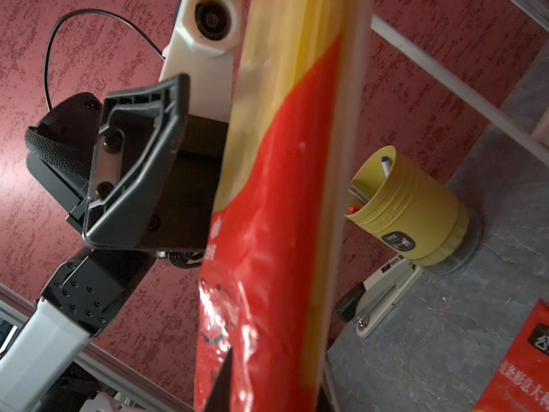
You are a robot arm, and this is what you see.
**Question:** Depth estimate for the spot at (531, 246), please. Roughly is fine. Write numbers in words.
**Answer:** thirty-eight centimetres

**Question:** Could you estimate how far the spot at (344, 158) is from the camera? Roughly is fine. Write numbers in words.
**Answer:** six centimetres

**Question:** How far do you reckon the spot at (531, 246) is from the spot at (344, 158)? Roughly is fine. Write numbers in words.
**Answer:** forty-two centimetres

